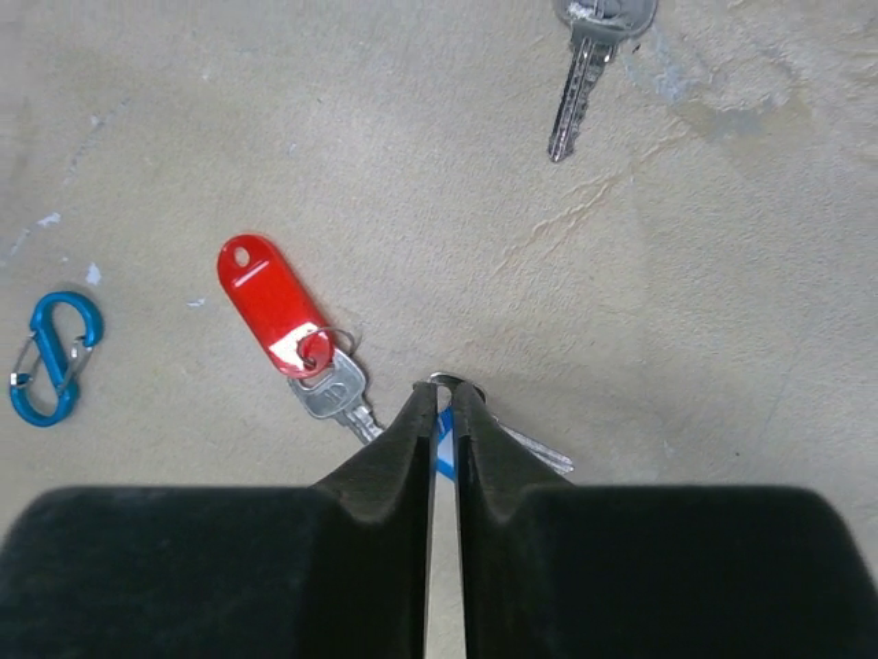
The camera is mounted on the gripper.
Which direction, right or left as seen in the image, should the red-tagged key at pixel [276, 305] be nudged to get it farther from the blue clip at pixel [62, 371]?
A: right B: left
A
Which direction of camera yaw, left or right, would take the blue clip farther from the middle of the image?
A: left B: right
B
